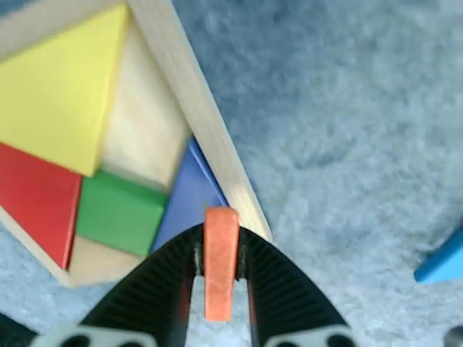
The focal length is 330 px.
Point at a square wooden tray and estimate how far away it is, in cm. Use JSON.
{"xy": [196, 108], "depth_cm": 11.5}
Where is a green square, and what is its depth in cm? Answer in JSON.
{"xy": [119, 212], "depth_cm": 14.4}
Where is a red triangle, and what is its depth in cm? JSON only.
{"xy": [36, 210], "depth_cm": 14.9}
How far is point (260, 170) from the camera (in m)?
0.136
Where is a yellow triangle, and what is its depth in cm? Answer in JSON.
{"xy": [66, 87], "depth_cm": 11.5}
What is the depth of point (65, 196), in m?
0.142
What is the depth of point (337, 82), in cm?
11.4
